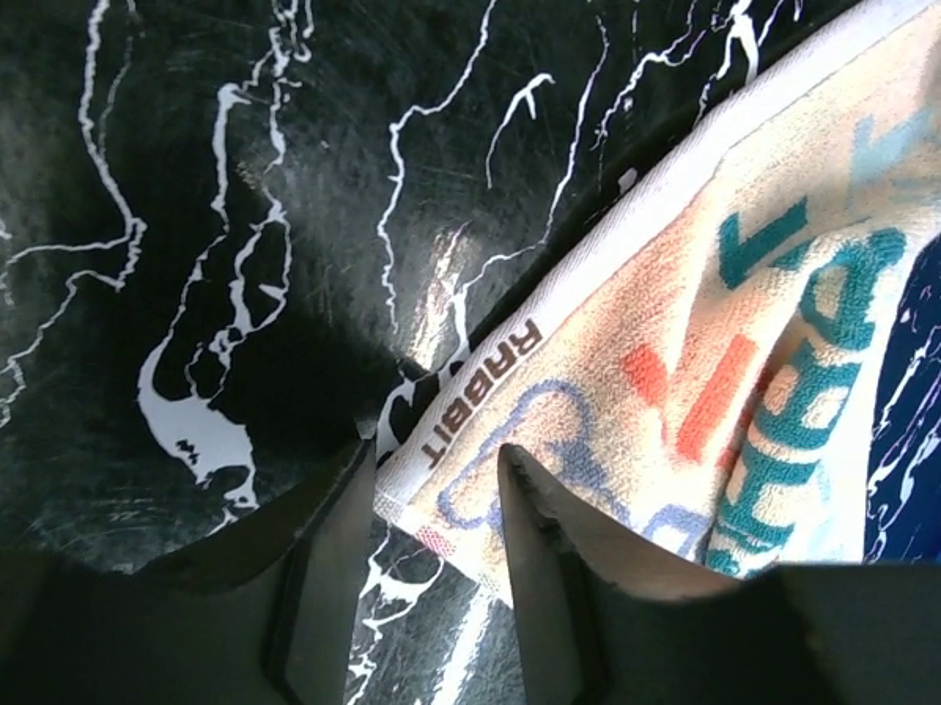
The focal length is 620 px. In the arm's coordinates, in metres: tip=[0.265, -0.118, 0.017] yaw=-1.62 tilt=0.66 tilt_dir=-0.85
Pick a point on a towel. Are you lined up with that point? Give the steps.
Towel: pixel (686, 370)
Spot straight below the gripper: (412, 444)
Gap right in the picture ≈ 0.086 m
Gap up in the picture ≈ 0.008 m
Picture right, in the arm's axes = (cos(yaw), sin(yaw)) = (cos(-1.62), sin(-1.62)) = (-0.049, -0.999)
Picture up, in the arm's axes = (-sin(yaw), cos(yaw)) = (0.999, -0.049)
Move = gap right × picture right + gap up × picture up = 0.086 × (-0.049, -0.999) + 0.008 × (0.999, -0.049) = (0.004, -0.086) m
Goal = tip + move = (0.265, -0.118) + (0.004, -0.086) = (0.269, -0.204) m
Length of the move = √(0.004² + (-0.086)²) = 0.086 m
Lined up (within 0.02 m)? 0.086 ≥ 0.02, so no
